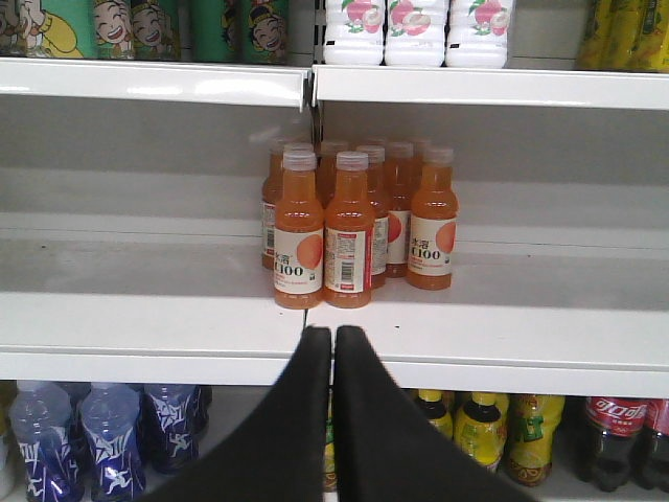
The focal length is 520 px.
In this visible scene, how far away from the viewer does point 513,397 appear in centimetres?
74.7

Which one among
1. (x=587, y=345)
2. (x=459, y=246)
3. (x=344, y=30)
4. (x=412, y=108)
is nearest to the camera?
(x=344, y=30)

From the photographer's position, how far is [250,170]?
0.846 m

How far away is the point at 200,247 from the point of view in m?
0.857

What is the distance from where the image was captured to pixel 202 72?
45.3 cm

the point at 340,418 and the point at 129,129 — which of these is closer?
the point at 340,418

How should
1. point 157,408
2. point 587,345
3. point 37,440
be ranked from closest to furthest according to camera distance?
point 587,345 → point 37,440 → point 157,408

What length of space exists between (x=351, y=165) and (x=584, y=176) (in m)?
0.444

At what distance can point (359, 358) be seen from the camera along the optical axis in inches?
3.89

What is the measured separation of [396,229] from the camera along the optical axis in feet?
2.408

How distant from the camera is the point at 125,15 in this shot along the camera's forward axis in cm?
57.0

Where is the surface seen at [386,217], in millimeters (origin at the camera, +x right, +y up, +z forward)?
(73, 25, 698)

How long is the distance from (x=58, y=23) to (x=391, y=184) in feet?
1.461

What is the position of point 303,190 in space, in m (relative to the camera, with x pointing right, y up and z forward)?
(-0.034, 0.054, 0.623)

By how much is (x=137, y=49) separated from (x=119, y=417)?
1.498ft

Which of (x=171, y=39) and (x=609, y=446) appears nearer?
(x=171, y=39)

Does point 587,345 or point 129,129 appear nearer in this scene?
point 587,345

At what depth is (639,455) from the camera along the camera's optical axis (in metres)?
0.767

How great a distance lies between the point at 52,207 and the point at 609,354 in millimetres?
840

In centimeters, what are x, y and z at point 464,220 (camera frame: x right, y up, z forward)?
(22.3, 2.6, 87.1)

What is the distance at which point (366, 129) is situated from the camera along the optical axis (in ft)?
2.748

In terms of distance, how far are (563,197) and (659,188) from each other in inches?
5.92

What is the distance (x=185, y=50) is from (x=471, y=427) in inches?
25.89
